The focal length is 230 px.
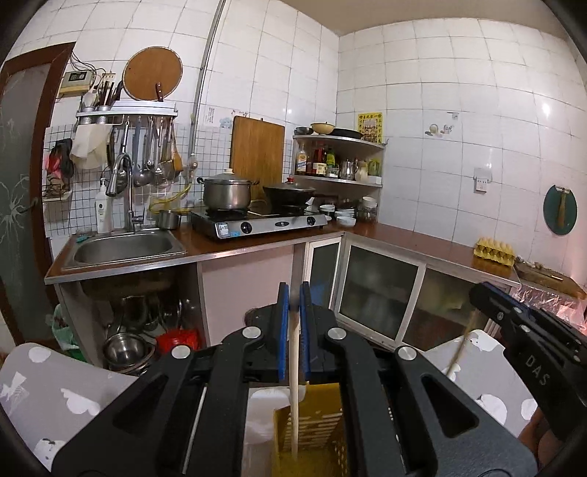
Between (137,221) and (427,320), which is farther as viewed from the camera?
(427,320)

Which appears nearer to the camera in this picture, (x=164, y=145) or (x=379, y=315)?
(x=164, y=145)

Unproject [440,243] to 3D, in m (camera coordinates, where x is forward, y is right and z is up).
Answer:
(1.289, 0.981, -0.065)

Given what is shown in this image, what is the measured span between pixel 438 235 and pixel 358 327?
0.896 meters

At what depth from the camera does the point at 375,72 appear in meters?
1.573

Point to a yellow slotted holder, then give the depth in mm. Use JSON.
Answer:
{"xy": [315, 425], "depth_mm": 156}

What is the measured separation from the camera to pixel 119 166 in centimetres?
75.2

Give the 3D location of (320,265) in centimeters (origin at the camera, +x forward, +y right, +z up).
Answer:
(132.6, 15.8, -18.7)

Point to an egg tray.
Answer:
[493, 251]

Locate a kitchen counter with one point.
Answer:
(415, 239)

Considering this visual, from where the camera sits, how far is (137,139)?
910 millimetres

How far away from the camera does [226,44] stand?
109.0 centimetres

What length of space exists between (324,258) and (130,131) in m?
1.334

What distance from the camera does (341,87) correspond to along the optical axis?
1.872 metres

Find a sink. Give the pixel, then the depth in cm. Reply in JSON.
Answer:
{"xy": [121, 250], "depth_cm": 73.0}

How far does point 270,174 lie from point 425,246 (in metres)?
1.149

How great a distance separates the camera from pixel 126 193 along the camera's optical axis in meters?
0.958

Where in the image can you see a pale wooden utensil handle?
(294, 386)

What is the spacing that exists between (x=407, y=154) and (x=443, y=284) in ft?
3.462

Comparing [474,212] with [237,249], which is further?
[474,212]

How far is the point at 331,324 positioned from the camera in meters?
0.083

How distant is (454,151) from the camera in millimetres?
1258
